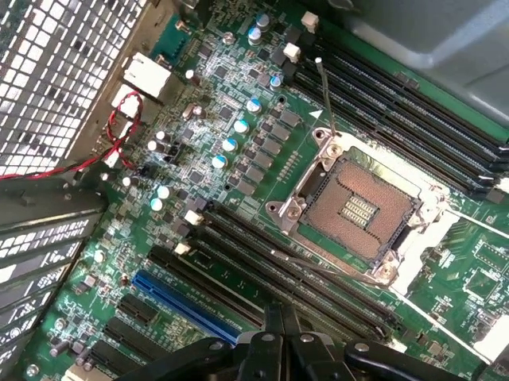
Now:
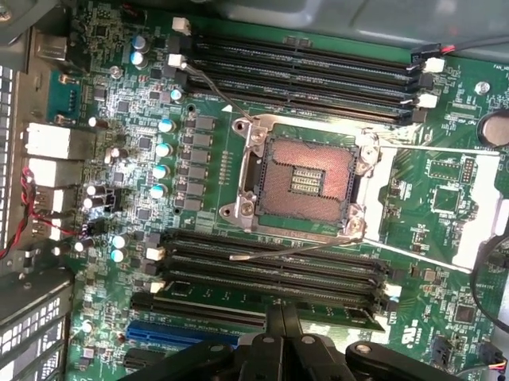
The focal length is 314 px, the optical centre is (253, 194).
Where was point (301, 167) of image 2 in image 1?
[360, 196]
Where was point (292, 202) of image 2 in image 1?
[337, 224]
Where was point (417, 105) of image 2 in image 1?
[496, 185]
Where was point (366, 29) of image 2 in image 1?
[478, 96]
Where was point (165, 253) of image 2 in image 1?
[202, 221]
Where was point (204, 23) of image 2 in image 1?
[329, 28]
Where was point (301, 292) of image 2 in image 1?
[308, 311]
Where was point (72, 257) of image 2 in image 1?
[113, 188]
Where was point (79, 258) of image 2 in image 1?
[119, 191]
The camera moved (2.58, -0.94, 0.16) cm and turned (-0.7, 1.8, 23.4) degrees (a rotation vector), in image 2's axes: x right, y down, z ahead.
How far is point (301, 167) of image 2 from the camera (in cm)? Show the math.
Same point in image 1: (360, 196)
Lens distortion: small
Corrected for the turn = (360, 196) rotated by (0.7, -1.8, -23.4) degrees = (341, 152)
Parallax in x = 341 - 301 = 40 px
Pixels from centre = 341 - 253 = 88 px
Depth = (focal length * move right - pixels from centre * move ahead) / parallax = (314 * 2.58 - 88 * 0.16) / 40 = (810.12 - 14.08) / 40 = 796.04 / 40 = 19.9 cm
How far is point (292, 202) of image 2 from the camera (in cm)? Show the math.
Same point in image 1: (337, 224)
Lens distortion: small
Corrected for the turn = (337, 224) rotated by (0.7, -1.8, -23.4) degrees = (331, 186)
Parallax in x = 331 - 292 = 39 px
Pixels from centre = 331 - 253 = 78 px
Depth = (focal length * move right - pixels from centre * move ahead) / parallax = (314 * 2.58 - 78 * 0.16) / 39 = (810.12 - 12.48) / 39 = 797.64 / 39 = 20.5 cm
